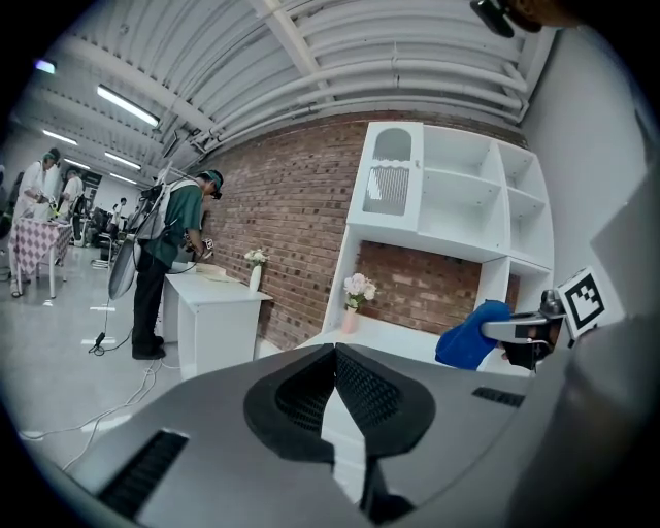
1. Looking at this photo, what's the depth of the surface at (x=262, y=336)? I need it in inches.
Along the camera's viewing axis, the surface at (x=262, y=336) is 45.4 in out.
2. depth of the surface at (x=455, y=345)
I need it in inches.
The surface at (x=455, y=345) appears at a camera distance of 8.2 in.
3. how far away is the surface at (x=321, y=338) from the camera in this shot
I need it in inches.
The surface at (x=321, y=338) is at a depth of 24.3 in.
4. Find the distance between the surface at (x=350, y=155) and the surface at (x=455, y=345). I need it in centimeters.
The segment joining the surface at (x=350, y=155) and the surface at (x=455, y=345) has a length of 131.8 cm.
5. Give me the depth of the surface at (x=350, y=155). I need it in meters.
From where the picture was taken, the surface at (x=350, y=155) is about 1.064 m away.
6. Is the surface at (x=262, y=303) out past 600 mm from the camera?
Yes.
